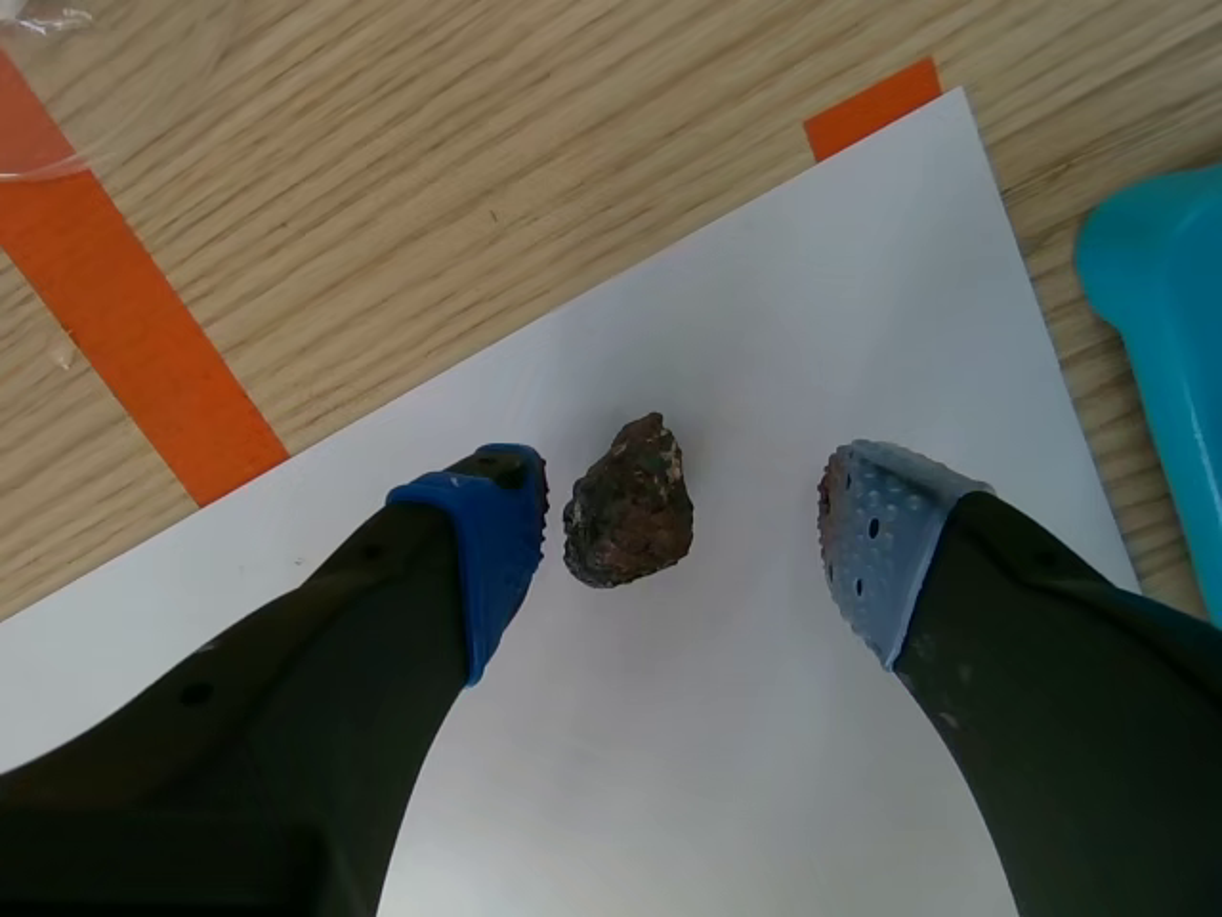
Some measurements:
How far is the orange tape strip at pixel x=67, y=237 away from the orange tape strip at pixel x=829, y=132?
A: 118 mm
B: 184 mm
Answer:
A
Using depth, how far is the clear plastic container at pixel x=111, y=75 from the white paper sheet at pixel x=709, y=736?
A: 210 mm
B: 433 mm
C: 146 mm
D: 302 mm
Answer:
C
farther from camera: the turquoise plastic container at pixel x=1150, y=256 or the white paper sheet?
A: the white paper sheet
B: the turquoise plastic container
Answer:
A
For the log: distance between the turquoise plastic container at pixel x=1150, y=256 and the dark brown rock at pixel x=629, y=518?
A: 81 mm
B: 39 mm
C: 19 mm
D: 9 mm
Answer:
A
